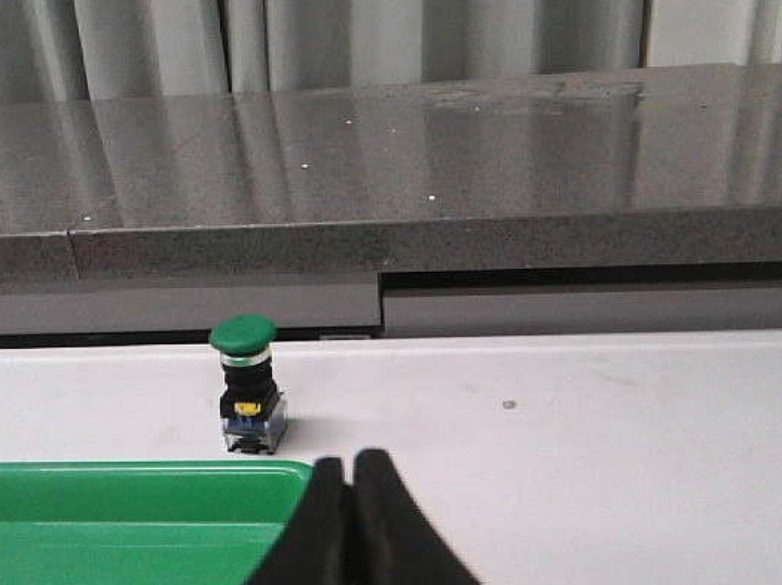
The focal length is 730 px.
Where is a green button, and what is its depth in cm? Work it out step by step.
Pixel: (246, 334)
Edge pixels: (210, 335), (274, 335)
Apparent span = 274 − 210 = 64 px
Real span ≈ 3.7 cm
Distance from the camera = focal length × real span / apparent span = 730 × 3.7 / 64 = 42.2 cm
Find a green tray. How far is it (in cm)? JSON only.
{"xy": [76, 572], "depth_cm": 36.3}
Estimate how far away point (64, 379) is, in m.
0.54
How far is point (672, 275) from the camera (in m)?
0.53
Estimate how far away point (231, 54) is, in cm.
100.4
